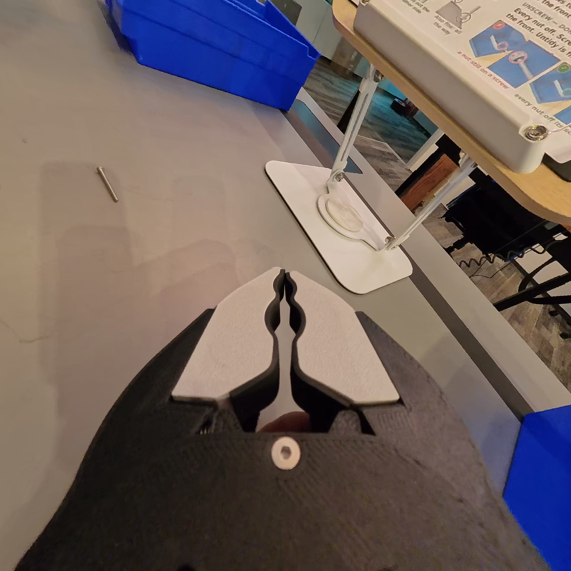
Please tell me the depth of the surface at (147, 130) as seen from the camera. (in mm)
~261 millimetres
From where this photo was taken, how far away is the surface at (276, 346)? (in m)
~0.080 metres
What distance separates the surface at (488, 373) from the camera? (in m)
~0.303 metres
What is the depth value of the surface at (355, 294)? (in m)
~0.270 metres
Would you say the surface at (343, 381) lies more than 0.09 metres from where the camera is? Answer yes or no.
No
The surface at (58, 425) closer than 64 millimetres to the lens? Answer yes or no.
No
